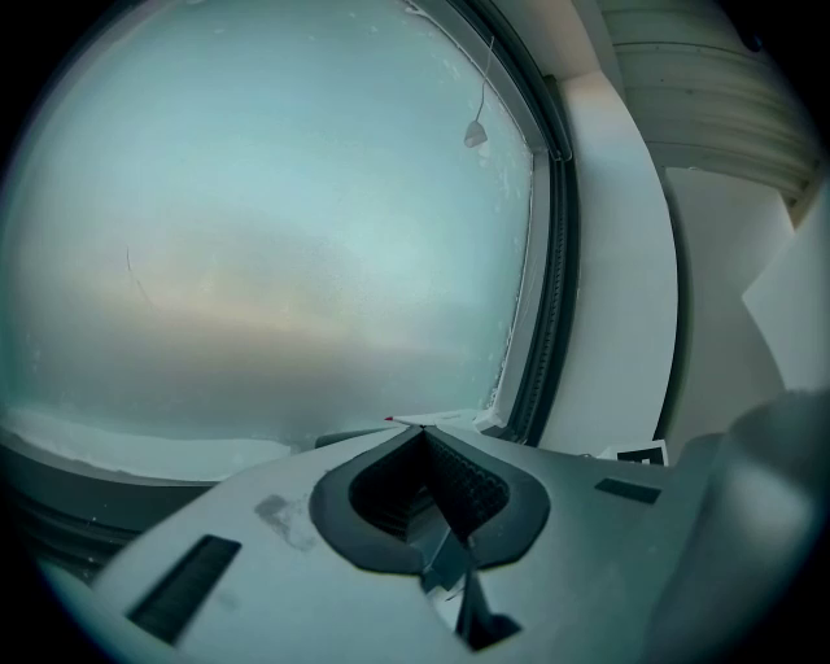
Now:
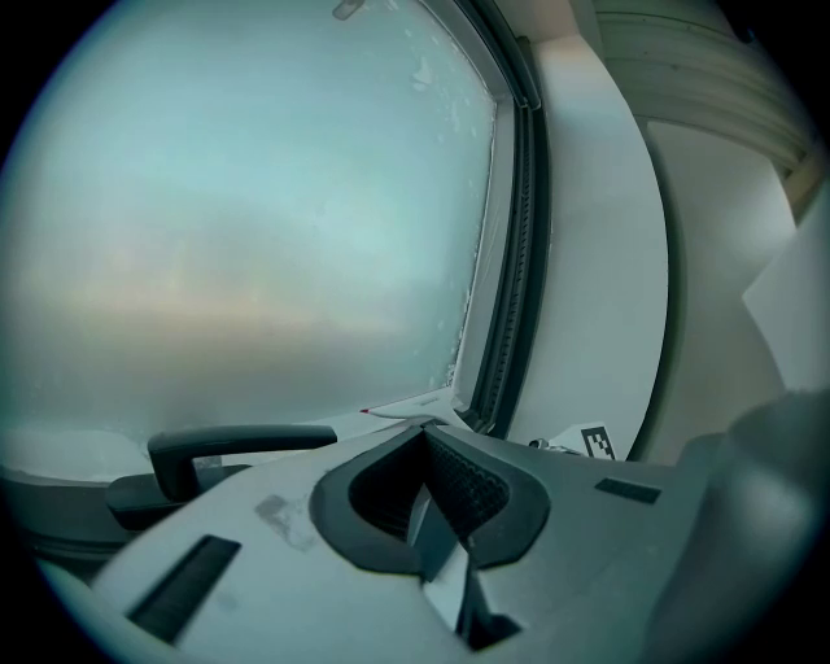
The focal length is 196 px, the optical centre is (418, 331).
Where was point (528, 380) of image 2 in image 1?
[556, 403]
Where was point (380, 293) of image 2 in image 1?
[457, 335]
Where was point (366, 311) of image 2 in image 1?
[448, 349]
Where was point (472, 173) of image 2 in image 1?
[517, 229]
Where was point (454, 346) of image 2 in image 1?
[497, 374]
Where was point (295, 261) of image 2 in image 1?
[413, 316]
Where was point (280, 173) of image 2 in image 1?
[406, 253]
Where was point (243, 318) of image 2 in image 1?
[381, 355]
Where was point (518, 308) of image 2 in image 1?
[550, 343]
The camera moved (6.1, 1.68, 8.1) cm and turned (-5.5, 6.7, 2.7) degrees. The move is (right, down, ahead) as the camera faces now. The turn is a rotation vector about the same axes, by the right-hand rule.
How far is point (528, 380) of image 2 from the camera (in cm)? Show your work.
Match in image 1: (556, 403)
Lens distortion: too large to triangulate
Estimated depth ≈ 36.1 cm
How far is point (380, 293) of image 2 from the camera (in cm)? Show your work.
Match in image 1: (457, 335)
Lens distortion: small
Without the rotation = (457, 335) rotated by (5.5, -6.7, -2.7) degrees = (433, 315)
Parallax in x = 433 − 380 = 53 px
Pixels from centre = 433 − 418 = 15 px
Depth = (focal length × move right − pixels from centre × move ahead) / parallax = (196 × 6.1 − 15 × 8.1) / 53 = (1195.6 − 121.5) / 53 = 1074.1 / 53 = 20.3 cm
